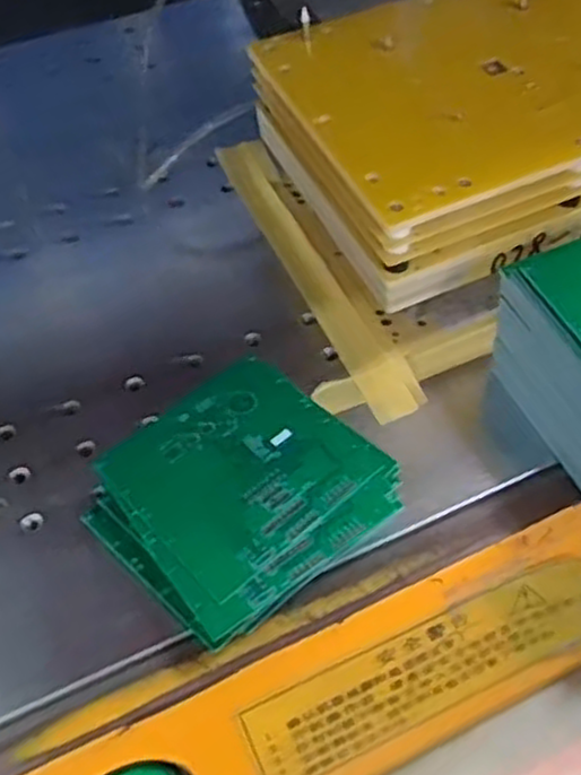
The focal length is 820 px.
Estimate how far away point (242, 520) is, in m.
0.320
